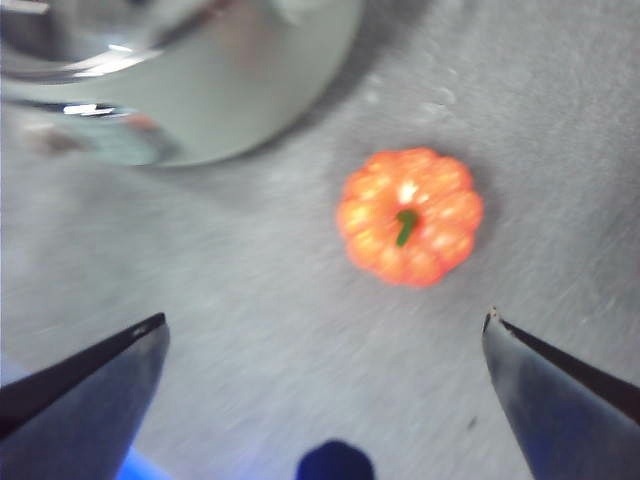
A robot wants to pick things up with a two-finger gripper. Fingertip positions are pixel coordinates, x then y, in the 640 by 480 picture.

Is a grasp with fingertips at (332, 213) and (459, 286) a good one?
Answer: Yes

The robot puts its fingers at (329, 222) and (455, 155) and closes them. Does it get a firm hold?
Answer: Yes

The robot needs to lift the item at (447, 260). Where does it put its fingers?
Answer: [[338, 232], [486, 213]]

